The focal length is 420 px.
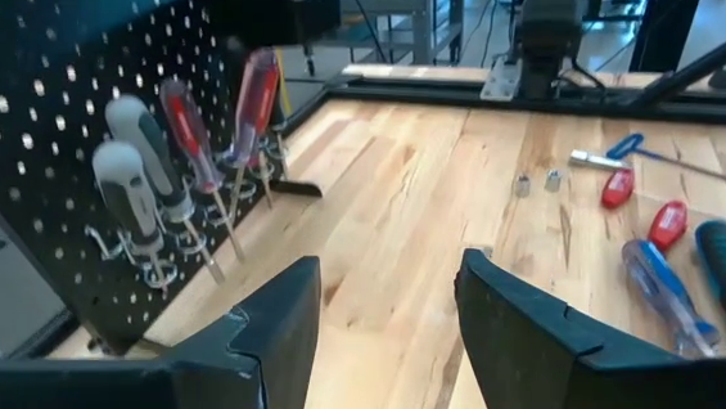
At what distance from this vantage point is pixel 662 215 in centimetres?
42.6

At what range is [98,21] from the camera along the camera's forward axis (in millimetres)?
296

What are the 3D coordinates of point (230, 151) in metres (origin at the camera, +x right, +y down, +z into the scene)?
(-0.126, -0.051, 0.393)

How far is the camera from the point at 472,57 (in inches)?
110.89

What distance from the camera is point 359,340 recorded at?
364 millimetres

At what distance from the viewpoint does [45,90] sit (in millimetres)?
268

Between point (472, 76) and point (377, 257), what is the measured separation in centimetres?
48.0

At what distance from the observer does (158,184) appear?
0.312 metres

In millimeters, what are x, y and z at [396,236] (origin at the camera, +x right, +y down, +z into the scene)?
(37, 35, 467)

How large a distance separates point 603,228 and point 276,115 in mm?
364

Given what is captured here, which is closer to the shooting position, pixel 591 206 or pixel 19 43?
pixel 19 43

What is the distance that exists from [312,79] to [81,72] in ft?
9.264

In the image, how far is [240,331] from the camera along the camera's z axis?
6.5 cm

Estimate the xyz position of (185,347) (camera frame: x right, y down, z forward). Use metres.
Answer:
(-0.026, 0.021, 0.060)

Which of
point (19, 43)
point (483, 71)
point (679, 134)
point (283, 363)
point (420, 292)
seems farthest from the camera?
point (483, 71)

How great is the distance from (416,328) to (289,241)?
18.5 cm

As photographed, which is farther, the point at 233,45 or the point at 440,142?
the point at 440,142

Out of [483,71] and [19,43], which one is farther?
[483,71]

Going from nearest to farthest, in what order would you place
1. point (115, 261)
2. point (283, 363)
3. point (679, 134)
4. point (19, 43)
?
point (283, 363) < point (19, 43) < point (115, 261) < point (679, 134)

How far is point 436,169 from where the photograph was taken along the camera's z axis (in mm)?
563

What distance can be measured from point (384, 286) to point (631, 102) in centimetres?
47.4

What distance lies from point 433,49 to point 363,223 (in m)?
1.981

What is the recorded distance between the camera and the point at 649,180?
1.629 feet
